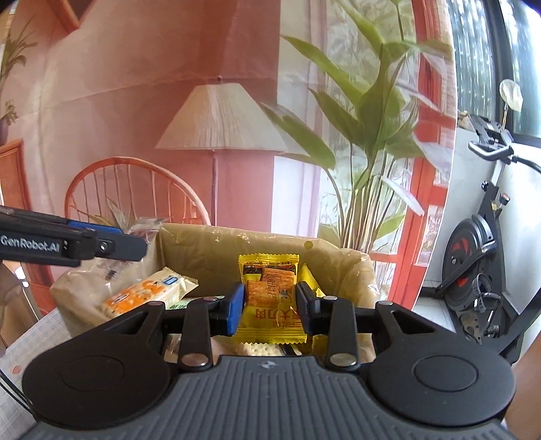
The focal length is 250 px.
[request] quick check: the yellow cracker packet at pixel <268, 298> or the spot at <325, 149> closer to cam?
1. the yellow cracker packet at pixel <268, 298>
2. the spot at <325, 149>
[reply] 1.
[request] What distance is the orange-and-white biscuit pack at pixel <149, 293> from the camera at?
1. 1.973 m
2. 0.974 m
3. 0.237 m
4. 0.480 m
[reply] 3.
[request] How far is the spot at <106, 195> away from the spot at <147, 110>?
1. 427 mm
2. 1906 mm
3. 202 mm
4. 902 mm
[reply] 3.
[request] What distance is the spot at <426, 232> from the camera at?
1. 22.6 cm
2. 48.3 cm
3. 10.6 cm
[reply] 2.
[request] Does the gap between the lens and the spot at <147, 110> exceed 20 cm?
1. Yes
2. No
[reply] 1.
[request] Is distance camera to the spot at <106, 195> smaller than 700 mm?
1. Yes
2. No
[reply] 1.
